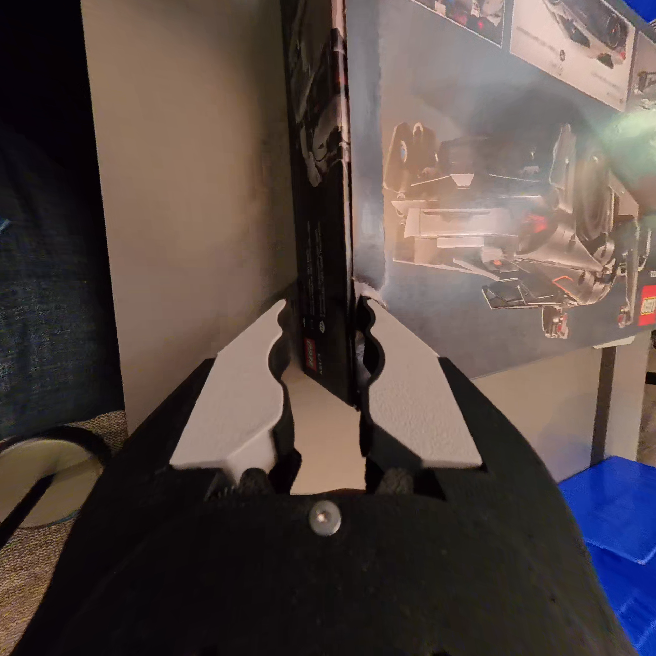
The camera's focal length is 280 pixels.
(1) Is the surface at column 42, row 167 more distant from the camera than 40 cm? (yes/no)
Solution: no
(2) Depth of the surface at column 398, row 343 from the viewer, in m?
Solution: about 0.10 m
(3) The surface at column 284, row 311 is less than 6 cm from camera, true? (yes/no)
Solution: no
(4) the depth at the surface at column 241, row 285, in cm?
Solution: about 17 cm
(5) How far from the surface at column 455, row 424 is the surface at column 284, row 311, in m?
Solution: about 0.08 m
